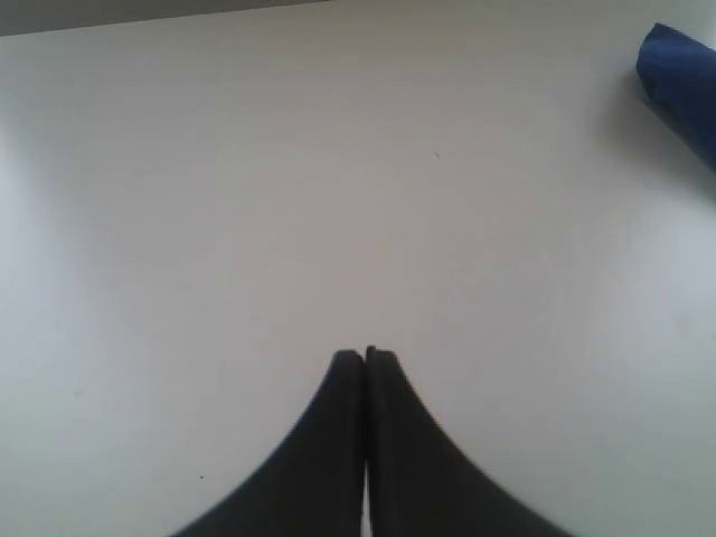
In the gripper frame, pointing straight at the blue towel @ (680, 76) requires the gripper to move up.
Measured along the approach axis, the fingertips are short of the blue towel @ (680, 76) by 33.5cm.
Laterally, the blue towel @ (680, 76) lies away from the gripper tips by 24.3cm to the right.
